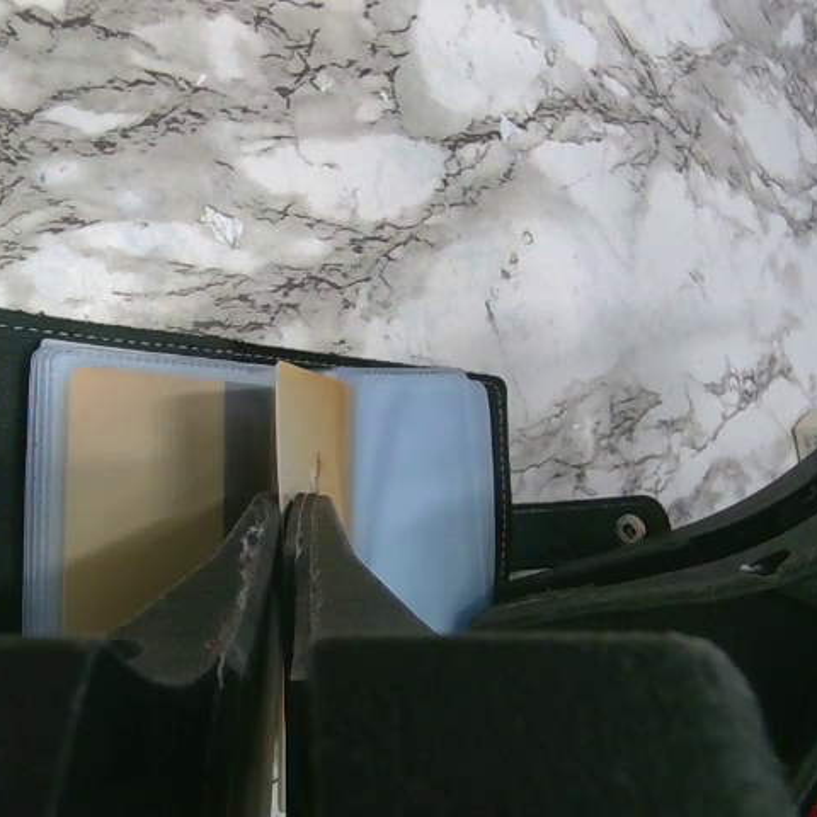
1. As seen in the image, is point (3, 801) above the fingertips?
no
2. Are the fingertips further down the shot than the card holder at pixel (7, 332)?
yes
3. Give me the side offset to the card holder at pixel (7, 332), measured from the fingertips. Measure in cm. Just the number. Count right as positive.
-5.4
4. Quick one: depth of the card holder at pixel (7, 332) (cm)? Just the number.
14.2
